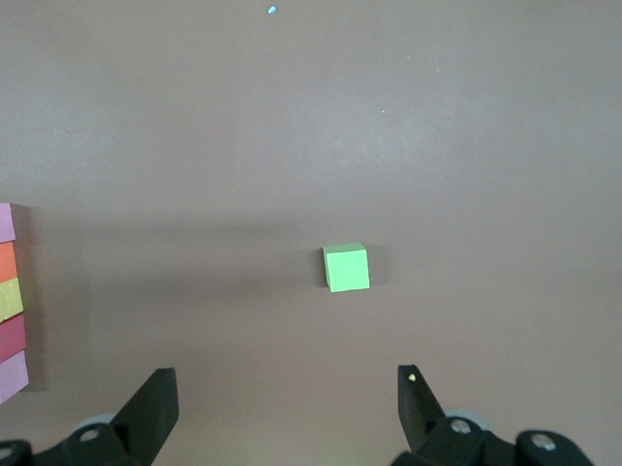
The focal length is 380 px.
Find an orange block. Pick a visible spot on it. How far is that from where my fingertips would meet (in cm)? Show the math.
Where the fingertips would meet: at (288, 371), depth: about 16.4 cm
Orange block: at (7, 252), depth: about 58.7 cm
Forward = object depth - fingertip depth = 58.7 - 16.4 = 42.3 cm
Right of the fingertips: about -47.2 cm
Down from the fingertips: about -3.1 cm
Straight-line distance = sqrt(forward^2 + right^2 + down^2) = sqrt(42.3^2 + (-47.2)^2 + (-3.1)^2) = 63.5 cm
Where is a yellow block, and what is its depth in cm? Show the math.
Location: (12, 306)
Edges: (11, 280), (11, 316)
Size in the image = 316 - 280 = 36 px
True size: about 5.9 cm
Depth = focal length * true size / size in the image = 380 * 5.9 / 36 = 62.3 cm
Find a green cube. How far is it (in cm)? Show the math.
Location: (346, 259)
Edges: (326, 269), (367, 265)
Size in the image = sqrt((367 - 326)^2 + (269 - 265)^2) = 41 px
True size: about 6.1 cm
Depth = focal length * true size / size in the image = 380 * 6.1 / 41 = 56.5 cm
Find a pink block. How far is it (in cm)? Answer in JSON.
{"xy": [12, 329], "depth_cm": 59.7}
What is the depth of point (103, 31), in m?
0.552
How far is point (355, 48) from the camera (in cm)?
56.3
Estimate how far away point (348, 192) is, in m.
0.598
